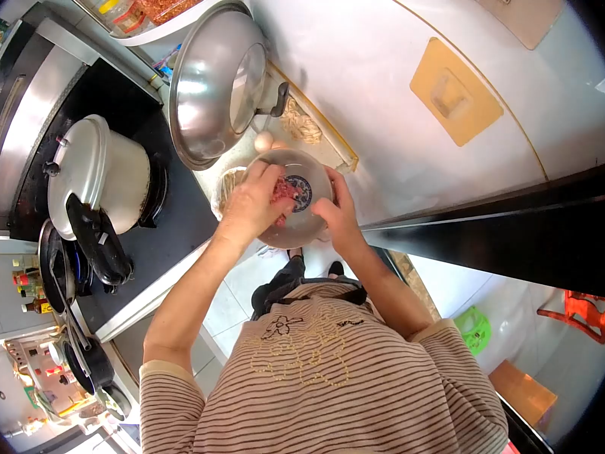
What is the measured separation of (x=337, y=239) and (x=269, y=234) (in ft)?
0.391

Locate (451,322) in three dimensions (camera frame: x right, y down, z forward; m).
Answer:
(0.221, 0.141, 0.271)

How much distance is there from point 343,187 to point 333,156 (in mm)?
181

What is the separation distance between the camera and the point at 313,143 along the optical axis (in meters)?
0.491

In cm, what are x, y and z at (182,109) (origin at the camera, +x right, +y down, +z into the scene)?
(-15.9, -15.8, 25.4)

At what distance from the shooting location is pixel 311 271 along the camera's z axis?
1.272m

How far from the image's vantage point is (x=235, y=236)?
286 millimetres

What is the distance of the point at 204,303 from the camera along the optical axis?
0.279 metres

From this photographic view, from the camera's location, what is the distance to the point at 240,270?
1305 mm

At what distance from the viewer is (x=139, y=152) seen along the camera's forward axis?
15.79 inches

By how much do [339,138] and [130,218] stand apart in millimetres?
478

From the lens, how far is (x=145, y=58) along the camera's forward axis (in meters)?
0.409

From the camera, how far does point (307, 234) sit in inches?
15.67

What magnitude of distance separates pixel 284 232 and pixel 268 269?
3.037 feet

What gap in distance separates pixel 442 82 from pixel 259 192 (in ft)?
0.821

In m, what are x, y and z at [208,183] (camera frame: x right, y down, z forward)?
(-0.225, -0.103, 0.521)

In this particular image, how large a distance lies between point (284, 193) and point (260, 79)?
0.841 ft

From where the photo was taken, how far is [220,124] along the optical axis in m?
0.332

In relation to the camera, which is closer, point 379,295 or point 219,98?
point 219,98
